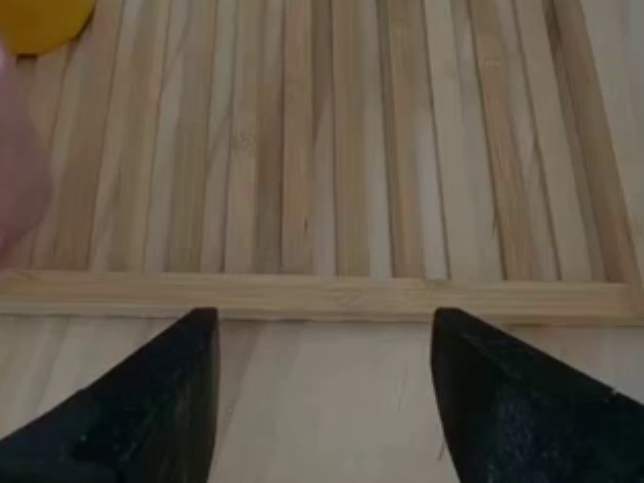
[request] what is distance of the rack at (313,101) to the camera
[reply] 0.358 meters
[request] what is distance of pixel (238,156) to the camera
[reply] 0.338 meters
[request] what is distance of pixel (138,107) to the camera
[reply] 0.345 meters
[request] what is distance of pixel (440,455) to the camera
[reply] 0.294 meters
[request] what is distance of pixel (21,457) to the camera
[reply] 0.059 meters
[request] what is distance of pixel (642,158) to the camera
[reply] 0.362 meters
